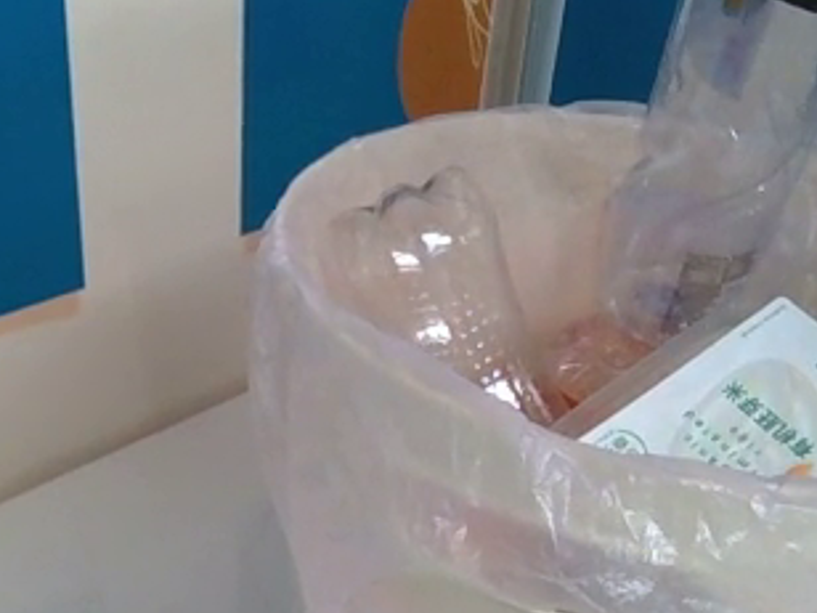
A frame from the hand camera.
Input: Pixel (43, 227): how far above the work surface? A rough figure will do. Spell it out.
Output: One hundred seventy-four millimetres.
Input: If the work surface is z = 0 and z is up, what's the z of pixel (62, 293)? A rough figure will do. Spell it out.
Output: One hundred twenty-six millimetres.
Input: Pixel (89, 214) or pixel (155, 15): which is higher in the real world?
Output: Pixel (155, 15).
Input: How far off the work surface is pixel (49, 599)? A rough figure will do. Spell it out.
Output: Zero millimetres.
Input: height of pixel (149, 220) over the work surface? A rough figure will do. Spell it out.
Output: One hundred fifty-seven millimetres.
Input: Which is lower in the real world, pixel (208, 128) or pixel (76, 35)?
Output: Pixel (208, 128).
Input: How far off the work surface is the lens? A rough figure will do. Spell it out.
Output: Four hundred forty millimetres.
